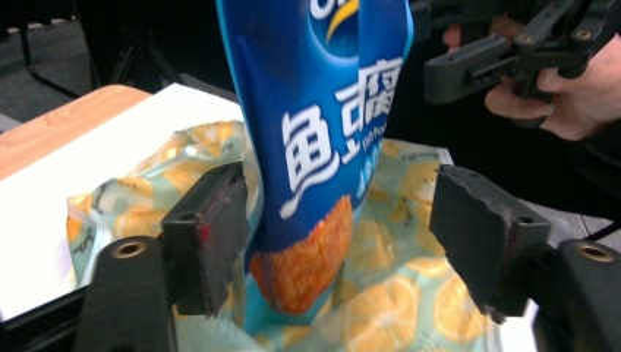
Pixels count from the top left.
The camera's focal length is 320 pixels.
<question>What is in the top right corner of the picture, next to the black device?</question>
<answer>A person's hand</answer>
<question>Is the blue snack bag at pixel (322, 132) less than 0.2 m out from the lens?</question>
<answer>yep</answer>
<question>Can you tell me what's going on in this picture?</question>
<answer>Black gripper jaws are positioned around a blue snack packet above a fruit-patterned cloth or bag, with a person's hand holding a black device nearby.</answer>
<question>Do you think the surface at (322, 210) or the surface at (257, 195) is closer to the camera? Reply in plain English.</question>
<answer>Of the surface at (257, 195) and the surface at (322, 210), the one nearer the lens is the surface at (257, 195).</answer>
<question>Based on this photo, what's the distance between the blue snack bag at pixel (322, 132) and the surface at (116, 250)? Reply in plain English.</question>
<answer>The blue snack bag at pixel (322, 132) and the surface at (116, 250) sit about 0.088 m from each other.</answer>
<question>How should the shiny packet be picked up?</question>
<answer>Grip it gently by its sides so the packaging isn't crushed or torn.</answer>
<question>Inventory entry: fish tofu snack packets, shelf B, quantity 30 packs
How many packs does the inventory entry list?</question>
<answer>30 packs</answer>
